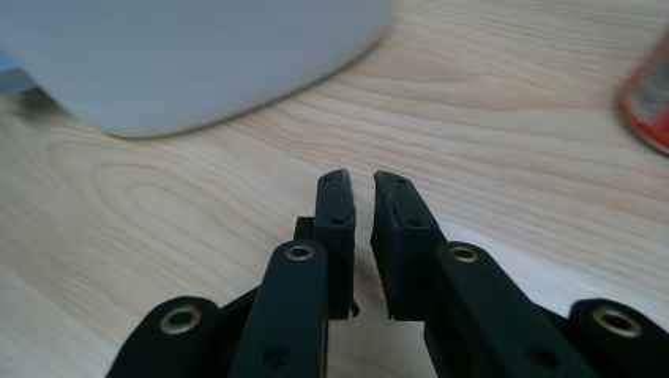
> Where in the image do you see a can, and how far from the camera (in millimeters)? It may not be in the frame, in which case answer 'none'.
x=650, y=101, 129 millimeters
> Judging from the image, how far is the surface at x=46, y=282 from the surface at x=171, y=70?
Around 96 millimeters.
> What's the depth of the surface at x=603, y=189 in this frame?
Around 129 millimeters.
